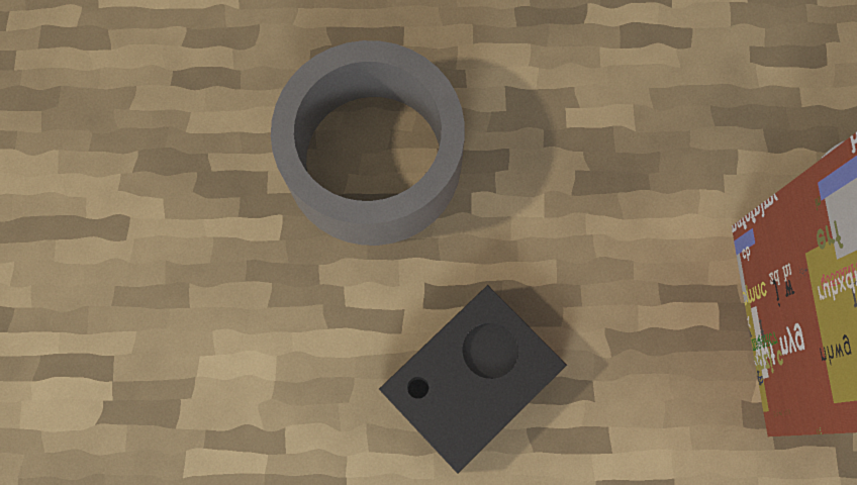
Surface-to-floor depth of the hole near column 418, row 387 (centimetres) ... 1.7 centimetres
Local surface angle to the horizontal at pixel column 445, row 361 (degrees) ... 0°
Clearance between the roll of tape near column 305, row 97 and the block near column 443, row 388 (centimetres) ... 4.8 centimetres
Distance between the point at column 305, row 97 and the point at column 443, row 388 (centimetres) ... 16.6 centimetres
